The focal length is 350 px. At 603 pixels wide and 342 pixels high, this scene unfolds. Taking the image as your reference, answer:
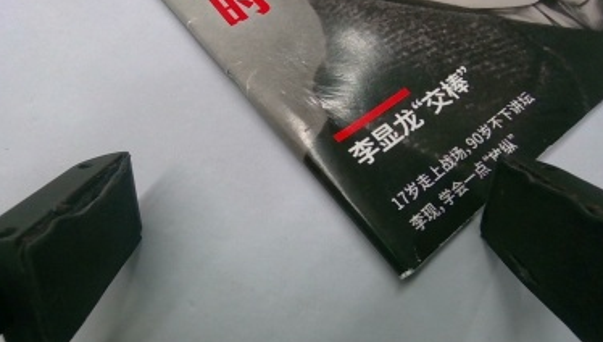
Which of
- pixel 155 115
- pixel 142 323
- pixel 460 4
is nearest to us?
pixel 142 323

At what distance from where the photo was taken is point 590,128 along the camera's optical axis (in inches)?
4.66

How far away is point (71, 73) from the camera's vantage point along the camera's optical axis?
114 millimetres

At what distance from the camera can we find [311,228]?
100mm

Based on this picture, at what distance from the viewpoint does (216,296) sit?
0.301 feet

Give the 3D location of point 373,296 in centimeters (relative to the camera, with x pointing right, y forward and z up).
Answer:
(1.9, 9.5, -3.4)

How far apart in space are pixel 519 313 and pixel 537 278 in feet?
0.09

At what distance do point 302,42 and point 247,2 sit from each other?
0.088 feet

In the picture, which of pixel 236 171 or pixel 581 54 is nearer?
pixel 236 171

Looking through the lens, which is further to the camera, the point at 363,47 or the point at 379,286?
the point at 363,47

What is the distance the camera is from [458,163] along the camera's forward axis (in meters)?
0.11

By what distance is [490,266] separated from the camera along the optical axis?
10.0cm

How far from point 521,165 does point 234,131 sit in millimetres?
77

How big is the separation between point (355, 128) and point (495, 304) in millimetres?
63

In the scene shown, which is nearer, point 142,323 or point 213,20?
point 142,323

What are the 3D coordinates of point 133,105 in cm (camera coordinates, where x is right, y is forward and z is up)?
(-5.4, 11.1, 2.1)

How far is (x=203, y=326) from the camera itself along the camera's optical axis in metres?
0.09

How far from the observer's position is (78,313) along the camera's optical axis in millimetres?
62

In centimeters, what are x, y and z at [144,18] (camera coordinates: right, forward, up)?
(-5.7, 12.4, 5.5)

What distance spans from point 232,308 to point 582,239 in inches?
3.05

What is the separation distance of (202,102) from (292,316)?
7.1 cm

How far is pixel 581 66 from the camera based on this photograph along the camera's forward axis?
12.6 cm

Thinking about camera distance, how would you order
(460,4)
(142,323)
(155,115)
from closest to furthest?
(142,323)
(155,115)
(460,4)
